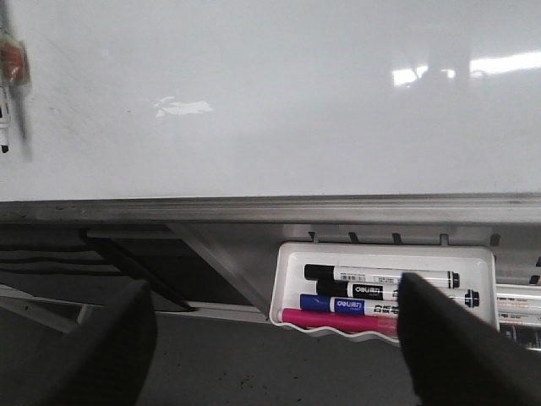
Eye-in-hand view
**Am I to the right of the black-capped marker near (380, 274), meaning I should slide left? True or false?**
false

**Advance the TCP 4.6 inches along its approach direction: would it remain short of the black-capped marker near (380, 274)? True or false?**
true

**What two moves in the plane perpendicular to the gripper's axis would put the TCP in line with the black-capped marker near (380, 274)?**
4.2 inches to the right, 5.6 inches down

